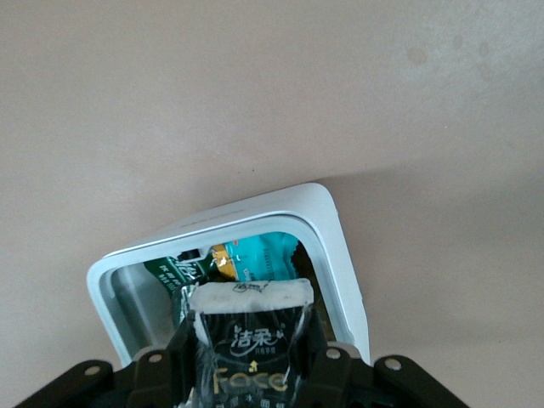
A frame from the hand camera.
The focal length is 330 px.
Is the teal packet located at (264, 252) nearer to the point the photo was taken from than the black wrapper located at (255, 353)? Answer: no
